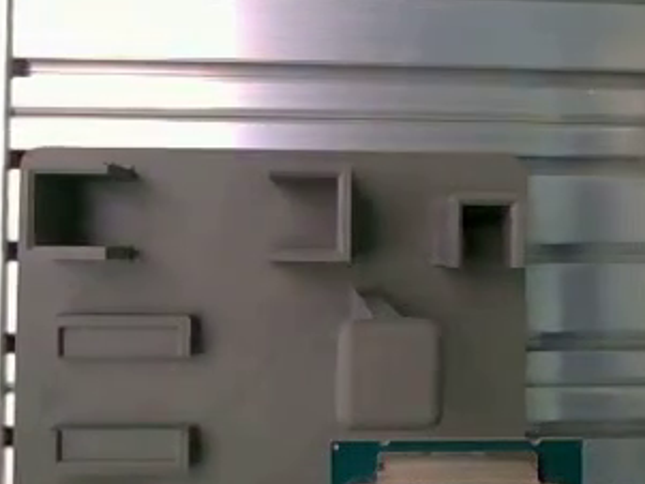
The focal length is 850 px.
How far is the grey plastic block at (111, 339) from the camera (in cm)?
35.2
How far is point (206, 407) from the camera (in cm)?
36.3
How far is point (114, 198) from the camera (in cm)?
36.4
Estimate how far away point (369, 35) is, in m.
0.380
